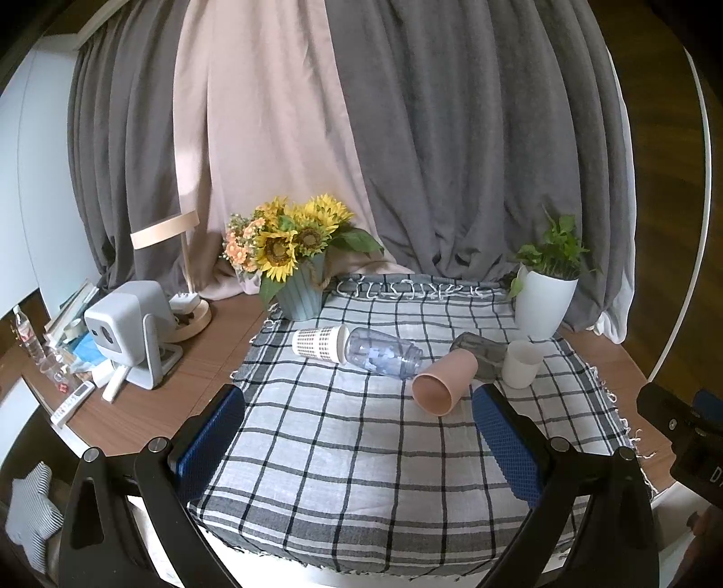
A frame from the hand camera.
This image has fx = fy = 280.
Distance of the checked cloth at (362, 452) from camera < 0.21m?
No
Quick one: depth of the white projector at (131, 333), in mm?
Roughly 369mm
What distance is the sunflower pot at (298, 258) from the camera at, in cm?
Roughly 47.4cm
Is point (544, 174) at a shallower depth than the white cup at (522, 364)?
No
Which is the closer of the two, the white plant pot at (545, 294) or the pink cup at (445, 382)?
The pink cup
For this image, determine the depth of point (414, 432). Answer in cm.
Roughly 36.0cm
